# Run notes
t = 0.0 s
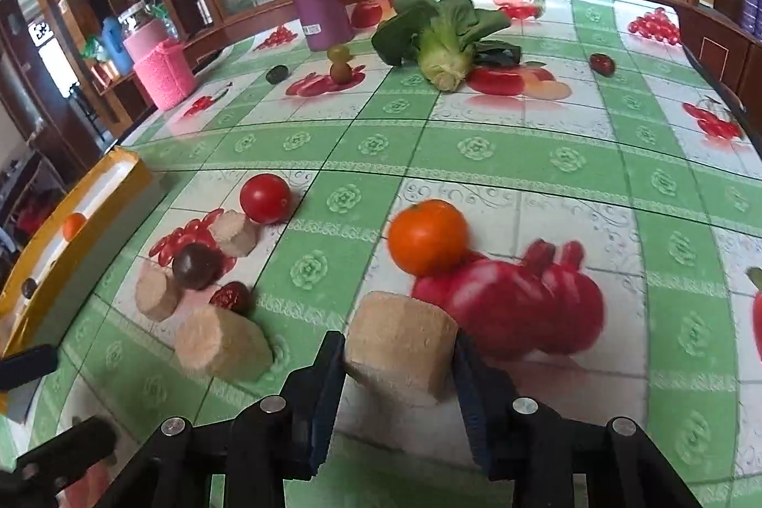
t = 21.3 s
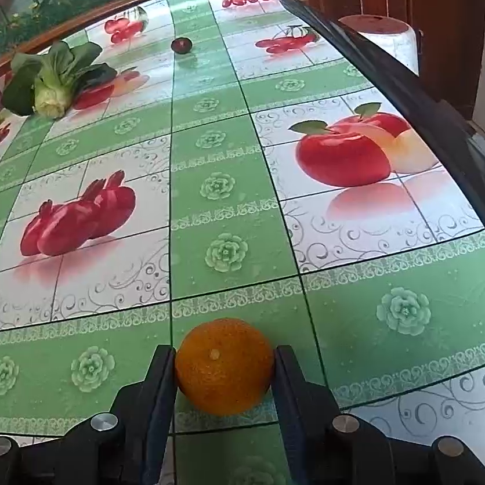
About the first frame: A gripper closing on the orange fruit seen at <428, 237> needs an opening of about 3.6 cm.
